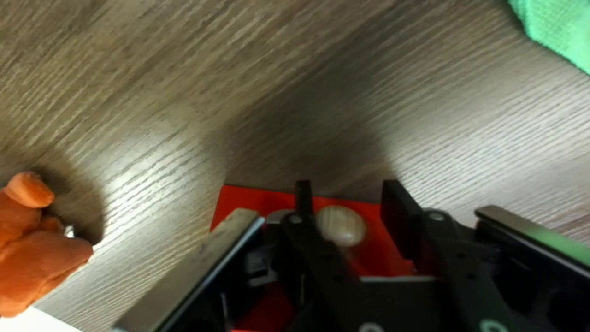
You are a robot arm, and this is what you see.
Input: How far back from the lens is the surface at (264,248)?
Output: around 11.6 centimetres
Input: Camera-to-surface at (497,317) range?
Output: around 7.2 centimetres
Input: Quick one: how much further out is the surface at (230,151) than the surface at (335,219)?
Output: around 3.8 centimetres
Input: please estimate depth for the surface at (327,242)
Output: around 10.2 centimetres
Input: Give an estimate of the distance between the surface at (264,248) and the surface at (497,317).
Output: around 6.9 centimetres
